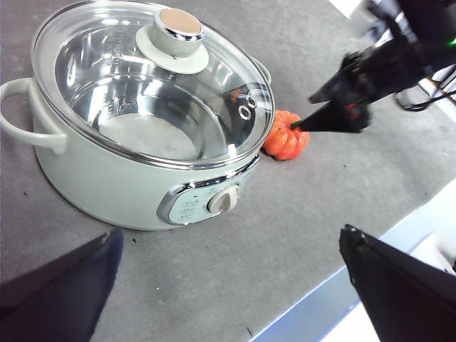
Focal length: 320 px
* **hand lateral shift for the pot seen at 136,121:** Left: 13.4 centimetres.
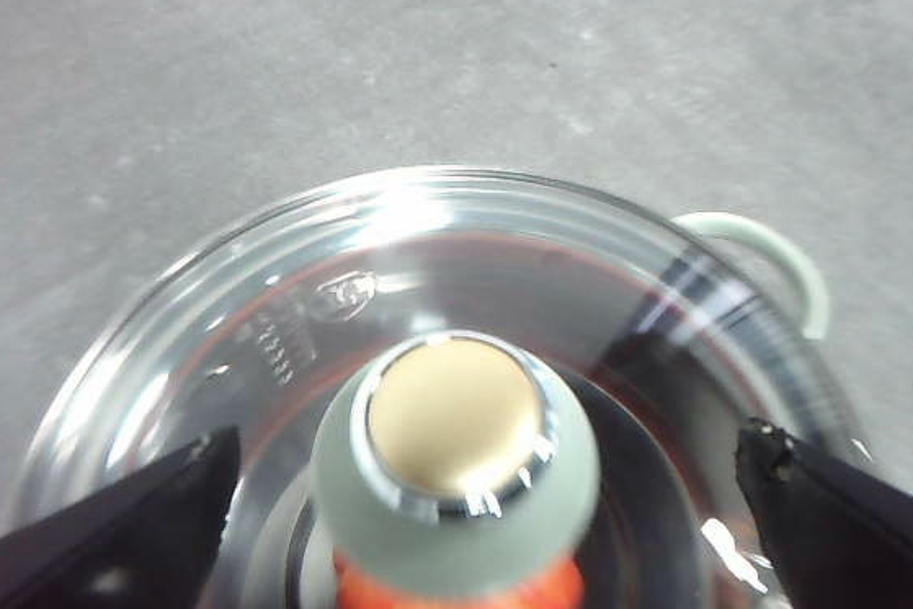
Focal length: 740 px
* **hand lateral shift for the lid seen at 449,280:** Left: 1.6 centimetres.
